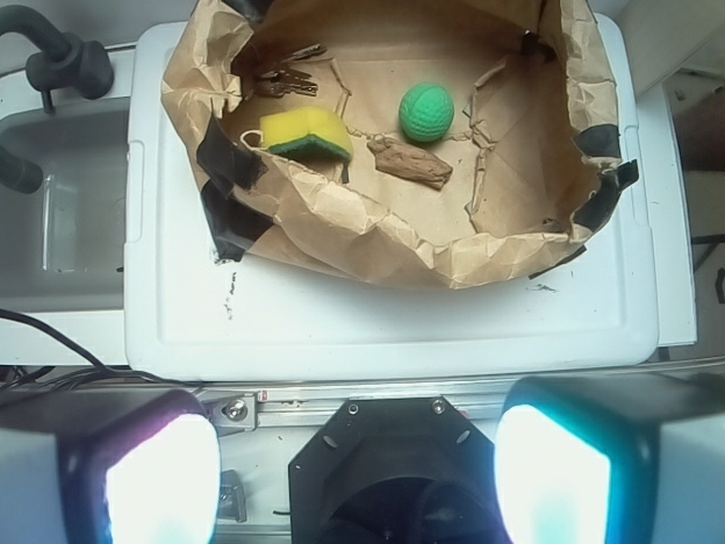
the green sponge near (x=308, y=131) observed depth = 0.261 meters.
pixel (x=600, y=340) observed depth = 0.290 meters.
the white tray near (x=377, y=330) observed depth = 0.290 meters.
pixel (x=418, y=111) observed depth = 0.274 meters.
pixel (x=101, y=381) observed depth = 0.290 meters.
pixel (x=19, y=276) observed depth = 0.300 meters.
